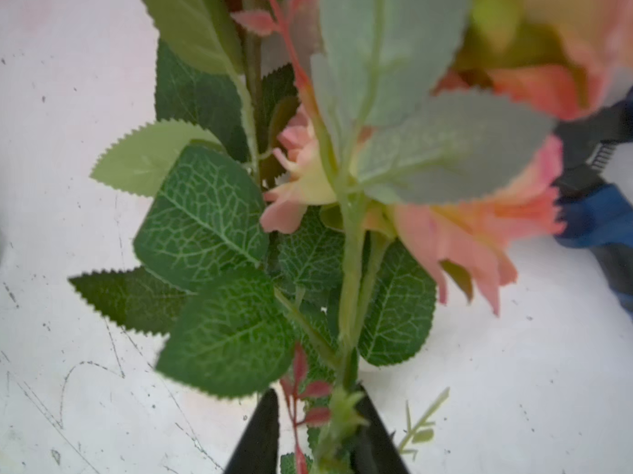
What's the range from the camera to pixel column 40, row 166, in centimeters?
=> 18.4 cm.
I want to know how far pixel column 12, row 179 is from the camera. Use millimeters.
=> 191 mm.
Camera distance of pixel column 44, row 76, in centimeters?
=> 17.5 cm.
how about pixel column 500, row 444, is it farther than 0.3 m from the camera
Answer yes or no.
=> No.
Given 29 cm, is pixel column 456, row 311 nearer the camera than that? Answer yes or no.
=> Yes.
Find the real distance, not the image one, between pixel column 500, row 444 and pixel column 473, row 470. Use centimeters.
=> 1.7 cm.
